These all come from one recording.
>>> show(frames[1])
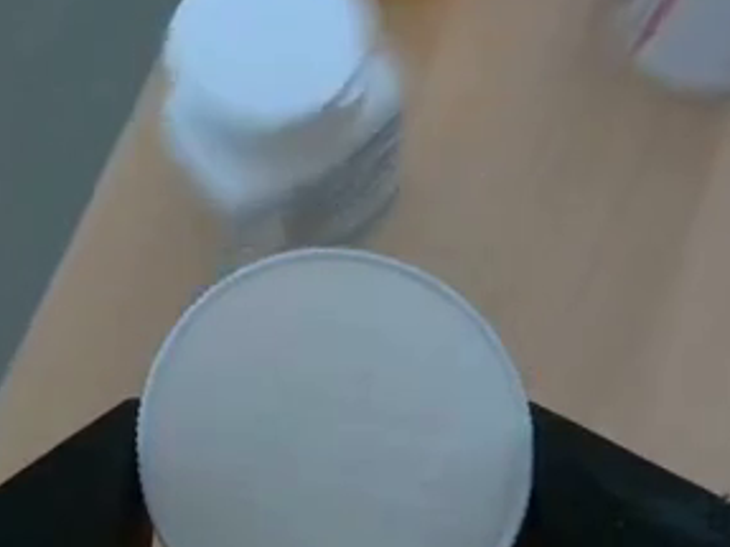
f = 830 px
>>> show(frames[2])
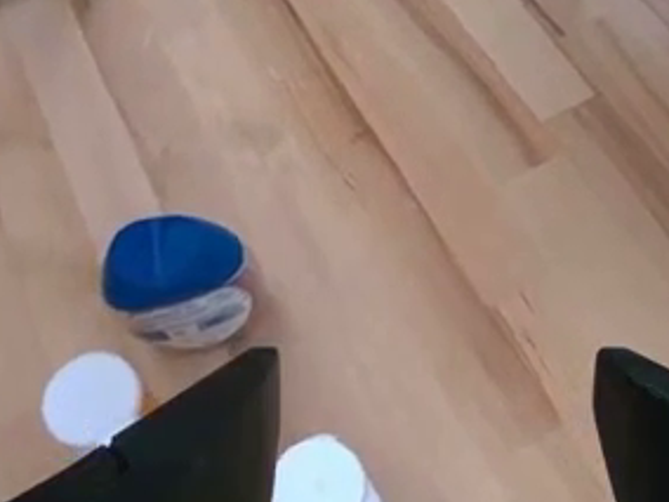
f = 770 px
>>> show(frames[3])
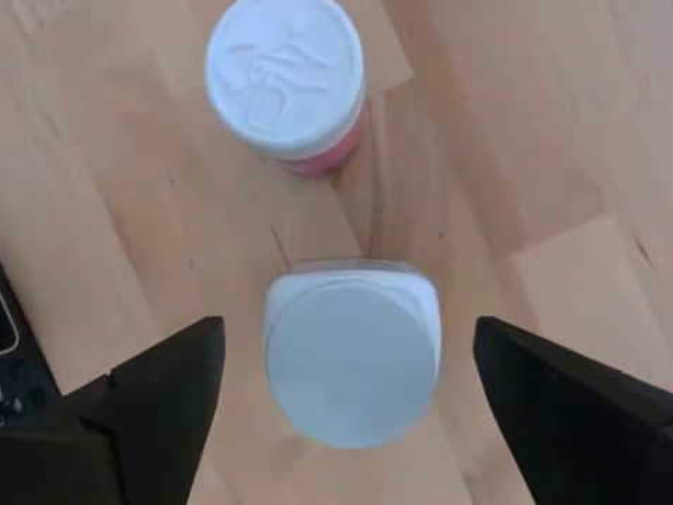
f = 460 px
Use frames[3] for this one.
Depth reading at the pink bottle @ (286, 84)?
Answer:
About 106 millimetres
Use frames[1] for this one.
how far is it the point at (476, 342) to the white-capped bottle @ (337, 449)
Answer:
About 20 millimetres
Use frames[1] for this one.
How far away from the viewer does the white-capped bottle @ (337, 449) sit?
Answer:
About 90 millimetres
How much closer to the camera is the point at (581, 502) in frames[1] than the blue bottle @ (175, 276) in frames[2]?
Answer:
273 millimetres
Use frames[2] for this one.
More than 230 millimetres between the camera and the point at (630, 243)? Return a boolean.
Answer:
True
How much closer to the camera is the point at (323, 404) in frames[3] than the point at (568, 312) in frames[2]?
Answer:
316 millimetres
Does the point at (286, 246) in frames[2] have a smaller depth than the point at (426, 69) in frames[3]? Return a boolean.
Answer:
False
